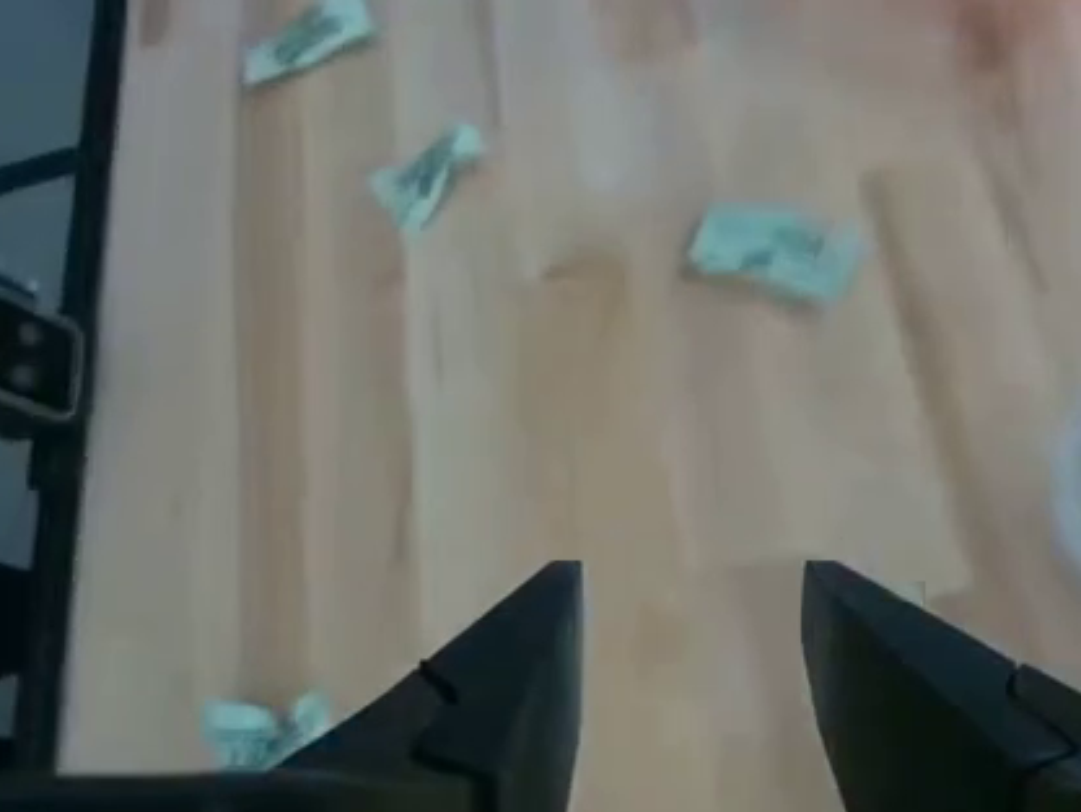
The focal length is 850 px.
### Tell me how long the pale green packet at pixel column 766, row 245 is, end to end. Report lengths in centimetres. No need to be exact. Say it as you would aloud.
Six centimetres

